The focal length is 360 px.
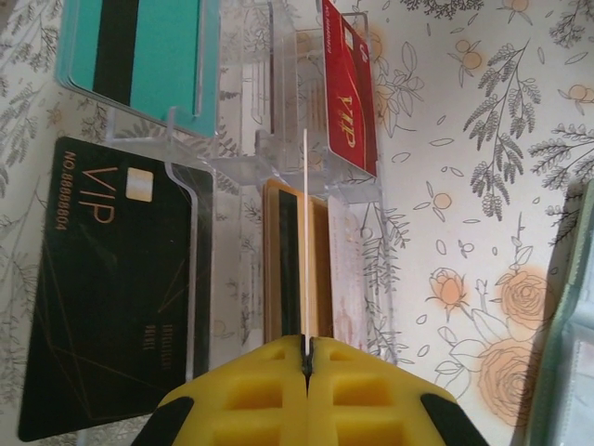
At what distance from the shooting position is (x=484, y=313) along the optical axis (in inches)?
7.25

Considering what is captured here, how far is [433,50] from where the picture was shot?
21.9cm

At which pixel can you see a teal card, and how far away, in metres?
(148,51), 0.132 metres

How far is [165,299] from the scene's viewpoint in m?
0.124

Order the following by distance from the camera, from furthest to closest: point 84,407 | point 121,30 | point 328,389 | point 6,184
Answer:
point 6,184 > point 121,30 > point 84,407 > point 328,389

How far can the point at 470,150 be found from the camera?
0.666 feet

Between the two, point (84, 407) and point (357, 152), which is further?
point (357, 152)

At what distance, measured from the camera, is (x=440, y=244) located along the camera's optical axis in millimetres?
194

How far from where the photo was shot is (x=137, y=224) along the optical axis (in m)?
0.123

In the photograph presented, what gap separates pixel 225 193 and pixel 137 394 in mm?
126

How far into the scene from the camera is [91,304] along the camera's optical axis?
0.110 m

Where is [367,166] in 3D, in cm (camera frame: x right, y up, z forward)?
(3.5, 3.0, 19.1)

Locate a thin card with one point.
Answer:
[305, 233]

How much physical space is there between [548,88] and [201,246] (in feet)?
0.688

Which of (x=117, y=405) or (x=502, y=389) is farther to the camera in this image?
(x=502, y=389)

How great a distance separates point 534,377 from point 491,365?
2.0 centimetres

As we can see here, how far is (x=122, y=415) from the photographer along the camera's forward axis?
0.109 metres

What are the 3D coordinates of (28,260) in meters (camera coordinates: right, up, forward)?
(-0.172, -0.023, 0.226)

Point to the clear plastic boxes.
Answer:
(243, 139)

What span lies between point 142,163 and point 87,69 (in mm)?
33
